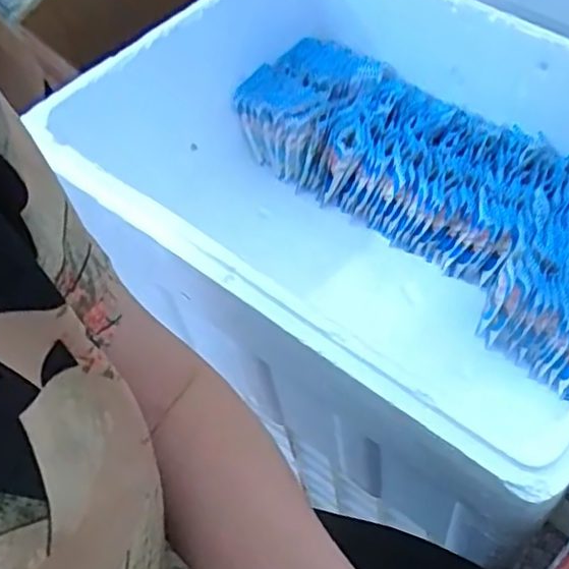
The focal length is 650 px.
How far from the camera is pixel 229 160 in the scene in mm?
851

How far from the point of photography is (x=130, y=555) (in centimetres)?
27.9

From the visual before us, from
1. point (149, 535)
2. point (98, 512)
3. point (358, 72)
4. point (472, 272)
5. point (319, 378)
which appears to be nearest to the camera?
point (98, 512)

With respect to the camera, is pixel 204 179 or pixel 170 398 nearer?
pixel 170 398

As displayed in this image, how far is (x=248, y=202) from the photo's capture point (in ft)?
2.812

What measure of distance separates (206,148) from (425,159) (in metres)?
0.261

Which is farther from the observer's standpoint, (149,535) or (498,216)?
(498,216)

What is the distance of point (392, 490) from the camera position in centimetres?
57.5

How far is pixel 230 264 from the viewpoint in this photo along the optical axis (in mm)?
519

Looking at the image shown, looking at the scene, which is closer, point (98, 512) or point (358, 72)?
point (98, 512)

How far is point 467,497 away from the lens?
441 millimetres

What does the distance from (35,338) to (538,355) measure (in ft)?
1.727

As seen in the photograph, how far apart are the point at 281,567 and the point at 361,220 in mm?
564

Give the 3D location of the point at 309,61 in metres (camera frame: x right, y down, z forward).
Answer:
(0.036, -0.260, 0.839)

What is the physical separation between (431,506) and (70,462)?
0.367 m

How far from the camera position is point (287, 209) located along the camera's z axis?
33.74 inches

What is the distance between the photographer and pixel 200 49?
75.6 cm

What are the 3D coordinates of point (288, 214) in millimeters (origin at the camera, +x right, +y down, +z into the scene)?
(9, -84, 854)

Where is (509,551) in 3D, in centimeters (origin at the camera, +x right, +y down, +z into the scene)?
(17.6, 20.8, 46.9)

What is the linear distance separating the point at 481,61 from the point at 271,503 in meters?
0.575

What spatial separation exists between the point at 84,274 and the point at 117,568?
125 mm

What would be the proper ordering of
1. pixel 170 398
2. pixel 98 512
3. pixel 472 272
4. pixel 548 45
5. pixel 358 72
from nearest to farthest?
1. pixel 98 512
2. pixel 170 398
3. pixel 548 45
4. pixel 472 272
5. pixel 358 72

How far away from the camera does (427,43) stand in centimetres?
76.3
